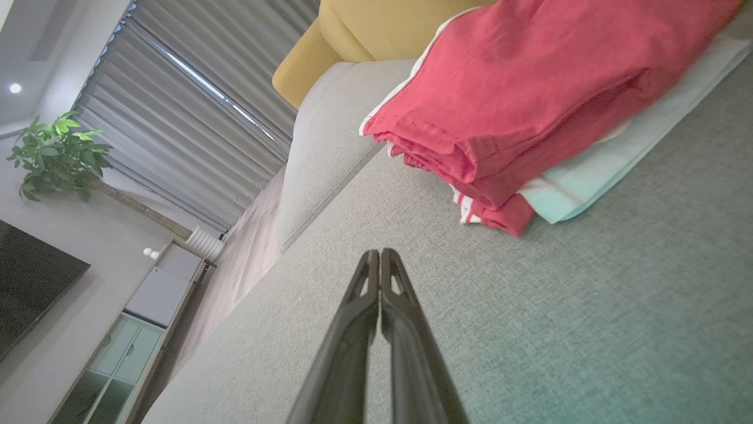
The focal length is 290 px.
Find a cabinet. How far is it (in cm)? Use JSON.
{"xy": [147, 312], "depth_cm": 209.8}
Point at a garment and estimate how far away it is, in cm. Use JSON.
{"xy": [529, 99], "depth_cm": 13.9}
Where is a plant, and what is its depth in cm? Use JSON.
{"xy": [56, 153], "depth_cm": 235.2}
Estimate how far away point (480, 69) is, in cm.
16.3
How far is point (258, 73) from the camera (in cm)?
313.1
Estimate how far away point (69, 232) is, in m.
2.368
